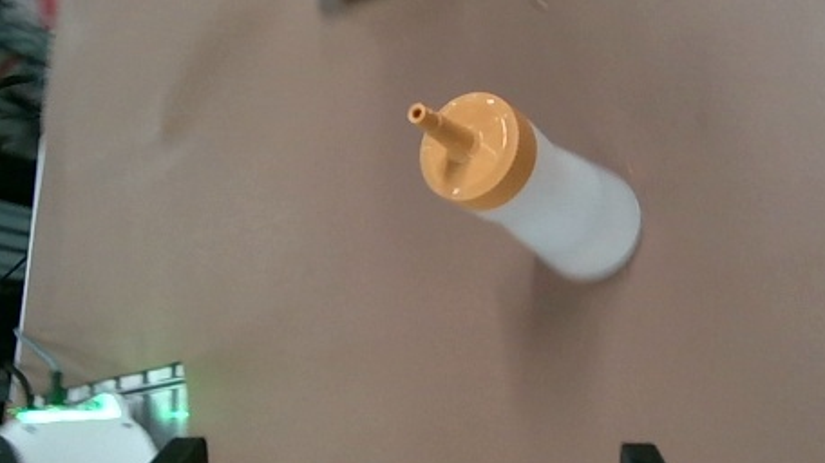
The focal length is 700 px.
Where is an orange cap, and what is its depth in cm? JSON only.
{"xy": [480, 145], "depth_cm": 31.1}
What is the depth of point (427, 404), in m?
0.478
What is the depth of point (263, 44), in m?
0.670
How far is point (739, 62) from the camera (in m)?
0.429
